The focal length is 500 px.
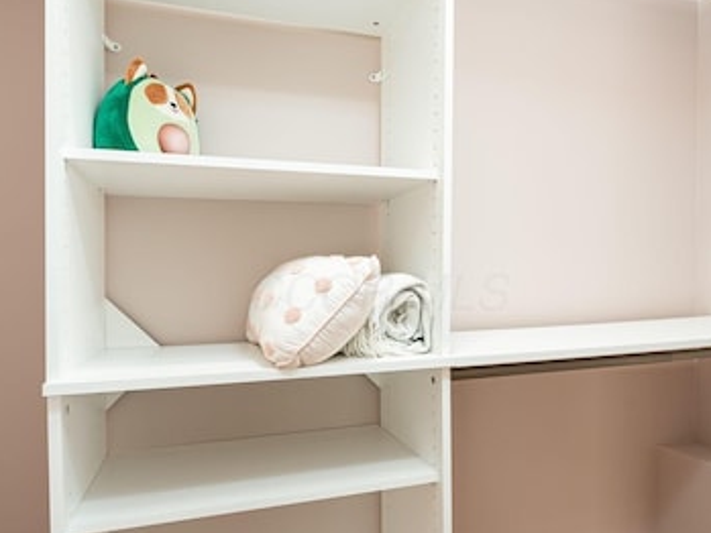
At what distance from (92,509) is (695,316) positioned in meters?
1.72

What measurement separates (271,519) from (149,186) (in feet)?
2.61

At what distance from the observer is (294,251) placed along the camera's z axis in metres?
1.19

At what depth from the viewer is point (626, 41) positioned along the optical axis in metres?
1.52

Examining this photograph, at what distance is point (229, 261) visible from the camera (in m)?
1.16

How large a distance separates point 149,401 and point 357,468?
48 cm

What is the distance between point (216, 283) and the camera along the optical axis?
45.3 inches

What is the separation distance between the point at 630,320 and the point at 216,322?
1227 mm

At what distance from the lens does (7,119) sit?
3.44 feet

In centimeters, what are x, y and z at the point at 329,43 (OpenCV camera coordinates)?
(-6, -53, 123)

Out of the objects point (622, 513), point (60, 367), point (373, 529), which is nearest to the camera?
point (60, 367)

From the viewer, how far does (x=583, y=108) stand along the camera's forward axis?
1.48 meters

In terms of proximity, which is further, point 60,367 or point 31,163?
point 31,163

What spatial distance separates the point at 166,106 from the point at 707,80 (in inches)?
64.0

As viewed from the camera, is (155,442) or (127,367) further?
(155,442)

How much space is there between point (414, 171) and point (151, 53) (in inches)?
25.6

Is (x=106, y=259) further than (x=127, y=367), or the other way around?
(x=106, y=259)

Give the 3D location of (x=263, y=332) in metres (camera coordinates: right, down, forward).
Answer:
(-0.15, 0.11, 0.84)

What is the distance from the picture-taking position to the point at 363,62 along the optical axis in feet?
4.11

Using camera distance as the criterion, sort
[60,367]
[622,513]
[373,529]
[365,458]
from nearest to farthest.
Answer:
[60,367], [365,458], [373,529], [622,513]

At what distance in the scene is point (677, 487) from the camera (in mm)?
1460

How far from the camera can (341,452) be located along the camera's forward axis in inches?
41.2

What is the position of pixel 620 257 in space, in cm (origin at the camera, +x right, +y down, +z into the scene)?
(82, -3, 150)
